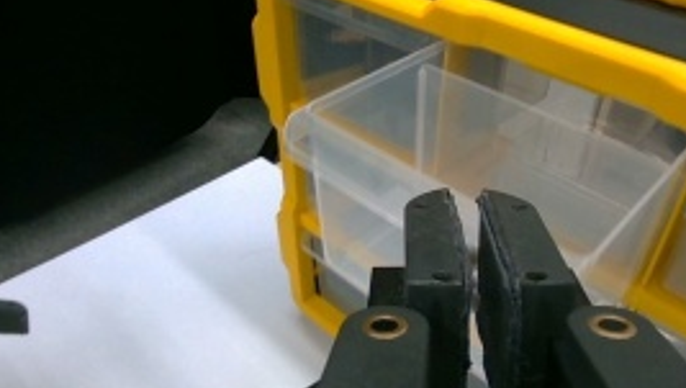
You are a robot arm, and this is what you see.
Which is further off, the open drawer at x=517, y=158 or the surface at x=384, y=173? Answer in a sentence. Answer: Seen from the camera, of the open drawer at x=517, y=158 and the surface at x=384, y=173 the further one is the open drawer at x=517, y=158.
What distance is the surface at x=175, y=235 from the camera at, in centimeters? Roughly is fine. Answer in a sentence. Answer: From the viewpoint of this photo, the surface at x=175, y=235 is 61 centimeters away.
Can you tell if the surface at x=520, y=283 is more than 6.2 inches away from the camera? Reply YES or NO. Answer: NO.
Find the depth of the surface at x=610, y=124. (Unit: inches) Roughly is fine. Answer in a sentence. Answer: From the lens, the surface at x=610, y=124 is about 9 inches away.
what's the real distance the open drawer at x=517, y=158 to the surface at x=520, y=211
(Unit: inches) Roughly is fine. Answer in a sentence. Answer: Going straight from the open drawer at x=517, y=158 to the surface at x=520, y=211 covers 6 inches.
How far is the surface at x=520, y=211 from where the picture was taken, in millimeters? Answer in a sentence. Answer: The distance from the camera to the surface at x=520, y=211 is 99 millimeters.
